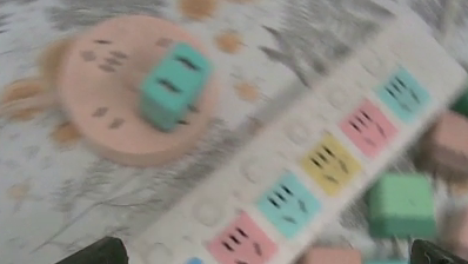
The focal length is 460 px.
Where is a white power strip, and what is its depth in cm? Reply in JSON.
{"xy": [224, 244], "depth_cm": 28.9}
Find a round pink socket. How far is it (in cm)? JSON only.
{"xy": [106, 65], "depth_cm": 30.2}
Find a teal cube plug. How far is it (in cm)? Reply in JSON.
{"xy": [171, 88], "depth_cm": 25.8}
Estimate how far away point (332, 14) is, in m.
0.384
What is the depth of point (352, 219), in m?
0.344
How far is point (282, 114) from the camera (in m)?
0.319
